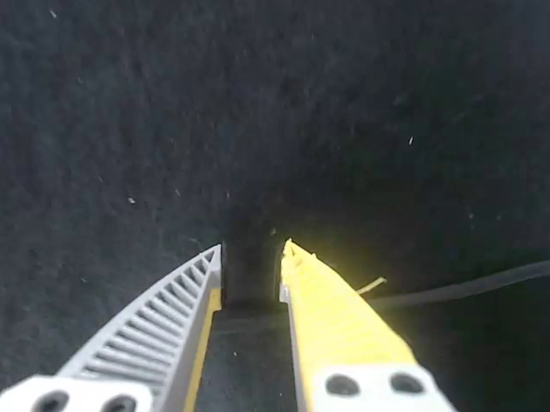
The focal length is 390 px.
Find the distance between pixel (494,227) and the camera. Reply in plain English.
It's about 129 millimeters away.
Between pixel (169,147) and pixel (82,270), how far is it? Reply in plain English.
Around 51 millimeters.
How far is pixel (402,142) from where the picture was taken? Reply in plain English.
Pixel (402,142) sits about 125 millimeters away.
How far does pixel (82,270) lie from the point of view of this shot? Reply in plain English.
Estimated at 131 millimeters.
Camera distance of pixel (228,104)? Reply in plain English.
122 millimeters.
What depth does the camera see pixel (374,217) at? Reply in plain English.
Estimated at 129 millimeters.
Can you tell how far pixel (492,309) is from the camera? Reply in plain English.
133 millimeters or so.
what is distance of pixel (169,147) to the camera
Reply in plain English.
Looks like 124 millimeters.
